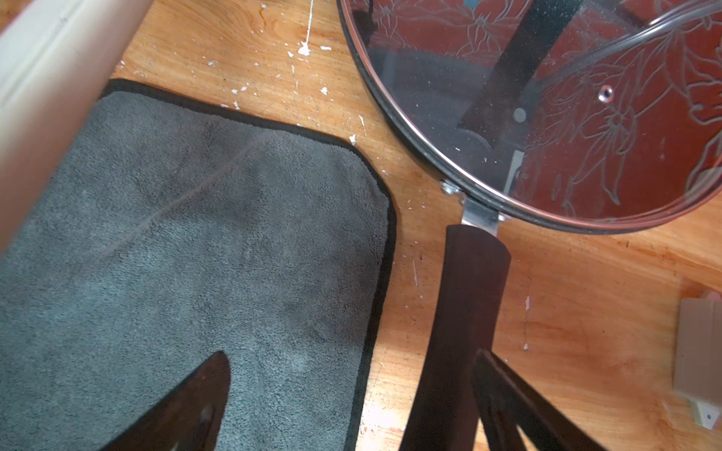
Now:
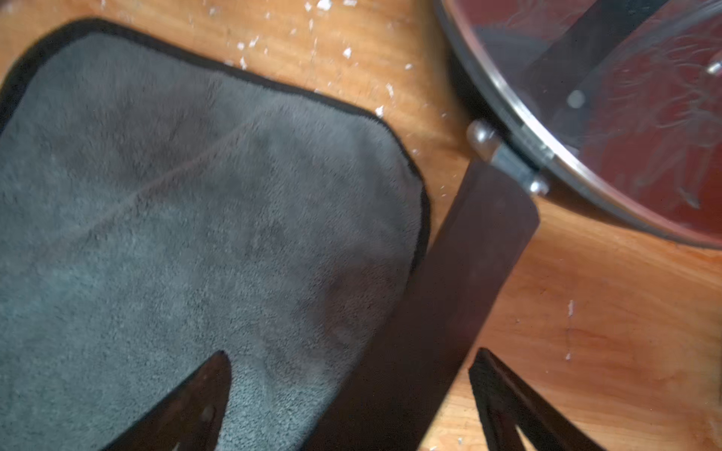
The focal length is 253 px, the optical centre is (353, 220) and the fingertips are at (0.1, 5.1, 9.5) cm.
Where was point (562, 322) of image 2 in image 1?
[520, 316]
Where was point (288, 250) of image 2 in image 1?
[275, 260]
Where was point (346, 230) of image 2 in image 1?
[324, 242]
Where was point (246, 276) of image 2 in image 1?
[240, 283]
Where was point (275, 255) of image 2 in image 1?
[265, 264]
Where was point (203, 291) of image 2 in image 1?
[205, 296]
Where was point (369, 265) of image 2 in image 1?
[344, 271]
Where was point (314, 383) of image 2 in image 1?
[299, 372]
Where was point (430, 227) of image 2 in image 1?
[396, 236]
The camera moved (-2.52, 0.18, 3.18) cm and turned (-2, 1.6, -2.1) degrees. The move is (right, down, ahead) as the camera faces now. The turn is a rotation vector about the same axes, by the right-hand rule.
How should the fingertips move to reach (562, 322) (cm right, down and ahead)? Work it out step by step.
Same point in image 1: (520, 316)
Lens distortion: small
With the camera's turn undone = (520, 316) rotated by (2, -1.6, 2.1) degrees = (505, 310)
Disparity in x = 505 − 562 = -57 px
Pixels from centre = 505 − 353 = 152 px
Depth = (focal length × move right − pixels from centre × move ahead) ÷ disparity = (253 × (-2.52) − 152 × 3.18) ÷ (-57) = (-637.56 − 483.36) ÷ (-57) = -1120.92 ÷ (-57) = 19.7 cm
Right of the camera ≈ 16.4 cm
Down from the camera ≈ 7.4 cm
From the fingertips = (right, down, depth) − fingertips = (16.4, 7.4, 19.7) − (0.1, 5.1, 9.5) = (16.3, 2.3, 10.2) cm
Between the fingers? no
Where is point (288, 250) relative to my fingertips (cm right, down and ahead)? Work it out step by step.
Same point in image 1: (275, 260)
Lens distortion: small
With the camera's turn undone = (275, 260) rotated by (2, -1.6, 2.1) degrees = (266, 248)
Disparity in x = 266 − 288 = -22 px
Pixels from centre = 266 − 353 = -87 px
Depth = (focal length × move right − pixels from centre × move ahead) ÷ disparity = (253 × (-2.52) − (-87) × 3.18) ÷ (-22) = (-637.56 − (-276.66)) ÷ (-22) = -360.9 ÷ (-22) = 16.4 cm
Right of the camera = (x − centre x) × depth ÷ focal length = (288 − 353) × 16.4 ÷ 253 = -4.2 cm
Down from the camera = (y − centre y) × depth ÷ focal length = (250 − 220) × 16.4 ÷ 253 = 1.9 cm
From the fingertips = (right, down, depth) − fingertips = (-4.2, 1.9, 16.4) − (0.1, 5.1, 9.5) = (-4.3, -3.2, 6.9) cm
Between the fingers? no
